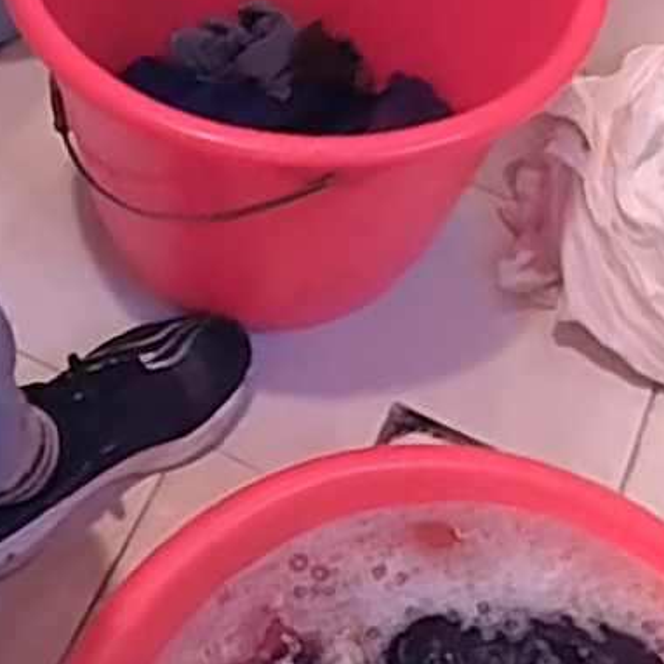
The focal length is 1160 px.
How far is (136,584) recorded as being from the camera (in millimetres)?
647

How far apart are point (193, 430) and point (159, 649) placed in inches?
7.75

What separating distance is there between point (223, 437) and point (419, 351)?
0.595ft

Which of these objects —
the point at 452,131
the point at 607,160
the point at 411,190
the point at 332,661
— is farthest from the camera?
the point at 607,160

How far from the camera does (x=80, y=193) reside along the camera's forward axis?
917 mm

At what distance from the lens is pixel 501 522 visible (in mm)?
732

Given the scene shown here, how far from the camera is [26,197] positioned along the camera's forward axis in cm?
92.0

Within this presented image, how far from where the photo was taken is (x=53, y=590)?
801mm

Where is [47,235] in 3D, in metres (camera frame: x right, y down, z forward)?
(-0.226, -0.077, 0.906)

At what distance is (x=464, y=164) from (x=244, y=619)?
1.054ft

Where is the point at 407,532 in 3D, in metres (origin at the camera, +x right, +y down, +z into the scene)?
(0.045, 0.121, 0.722)

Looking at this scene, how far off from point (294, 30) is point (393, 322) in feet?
0.82

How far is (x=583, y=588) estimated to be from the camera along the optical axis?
0.73 metres

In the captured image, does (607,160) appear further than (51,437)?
Yes

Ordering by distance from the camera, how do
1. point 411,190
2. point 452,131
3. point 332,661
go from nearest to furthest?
1. point 452,131
2. point 332,661
3. point 411,190

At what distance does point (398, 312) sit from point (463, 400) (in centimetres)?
9.5

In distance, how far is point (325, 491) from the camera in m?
0.70

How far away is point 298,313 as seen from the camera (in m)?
0.87

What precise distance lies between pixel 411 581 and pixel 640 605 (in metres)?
0.14

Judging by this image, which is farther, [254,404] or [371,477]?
[254,404]

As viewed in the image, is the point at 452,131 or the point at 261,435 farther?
the point at 261,435

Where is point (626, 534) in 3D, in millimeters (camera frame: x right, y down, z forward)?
(181, 124, 743)

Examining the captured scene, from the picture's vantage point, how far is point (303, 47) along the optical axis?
0.92 metres
